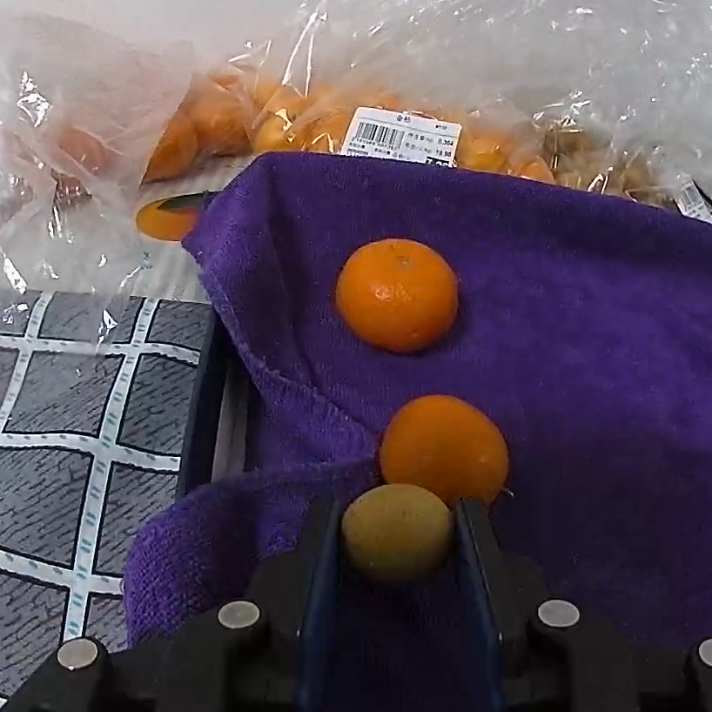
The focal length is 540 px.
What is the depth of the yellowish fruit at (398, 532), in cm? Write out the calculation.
Physical size ≈ 2.1 cm
Opposite edges: (398, 484), (398, 581)
Size in the image = 581 - 484 = 97 px
Depth = focal length * physical size / size in the image = 540 * 2.1 / 97 = 11.7 cm
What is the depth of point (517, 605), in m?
0.082
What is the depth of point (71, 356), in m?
0.157
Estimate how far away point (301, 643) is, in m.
0.074
